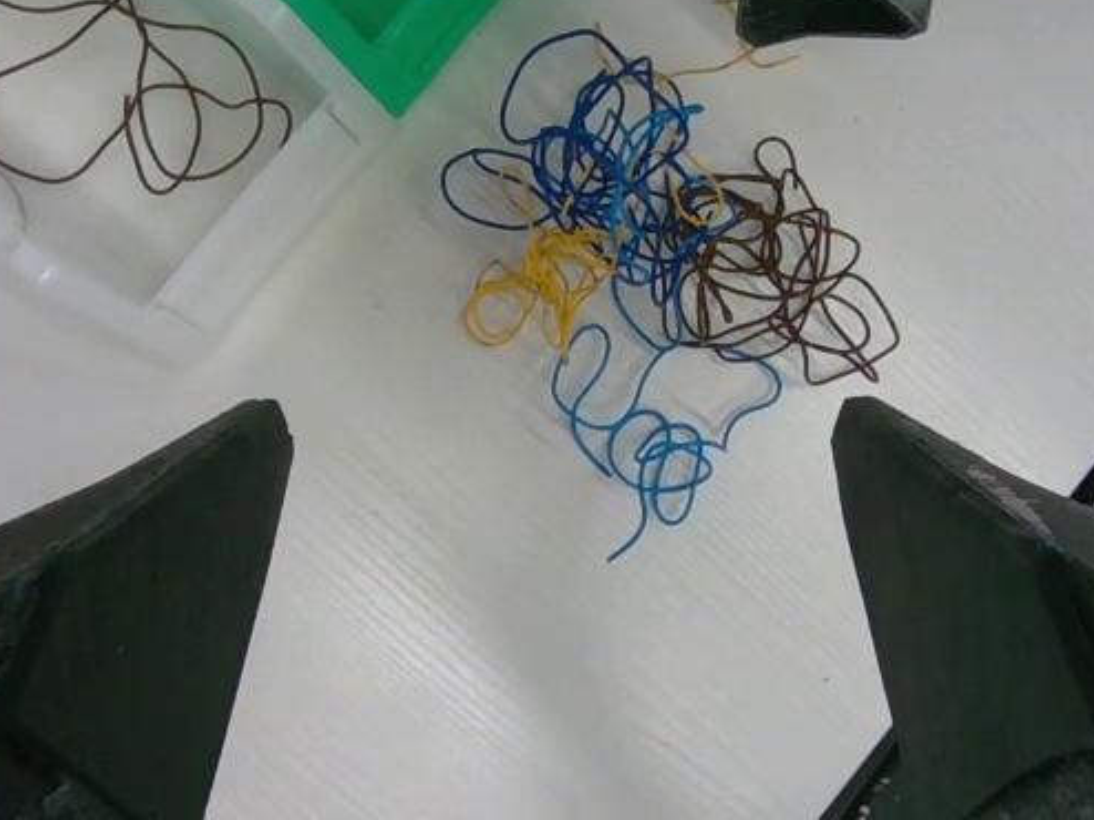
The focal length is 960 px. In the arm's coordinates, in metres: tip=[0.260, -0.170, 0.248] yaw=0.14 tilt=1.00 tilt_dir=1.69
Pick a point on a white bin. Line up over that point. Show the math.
White bin: at (147, 260)
Spot straight below the gripper: (538, 407)
Error right in the image ≈ -0.156 m
Error up in the image ≈ 0.057 m
Image right, in the arm's axes = (cos(yaw), sin(yaw)) = (cos(0.14), sin(0.14)) = (0.990, 0.140)
Image up, in the arm's axes = (-sin(yaw), cos(yaw)) = (-0.140, 0.990)
Move = error right * image right + error up * image up = -0.156 * (0.990, 0.140) + 0.057 * (-0.140, 0.990) = (-0.162, 0.035) m
Goal = tip + move = (0.260, -0.170) + (-0.162, 0.035) = (0.098, -0.135) m
Length of the move = sqrt((-0.162)^2 + 0.035^2) = 0.166 m
Lined up before moving (within 0.02 m)? 0.166 >= 0.02, so no
